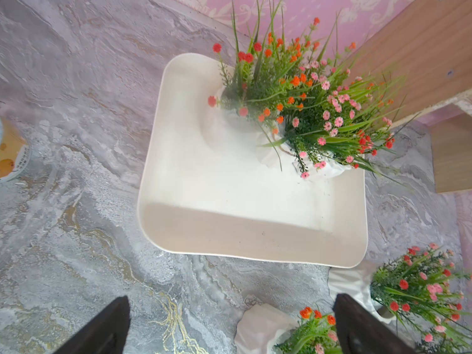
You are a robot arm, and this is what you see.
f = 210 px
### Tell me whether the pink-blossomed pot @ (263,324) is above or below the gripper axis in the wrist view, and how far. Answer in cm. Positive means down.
19.8

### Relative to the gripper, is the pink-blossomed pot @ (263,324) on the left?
no

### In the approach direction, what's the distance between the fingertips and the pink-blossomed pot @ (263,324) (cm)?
11.4

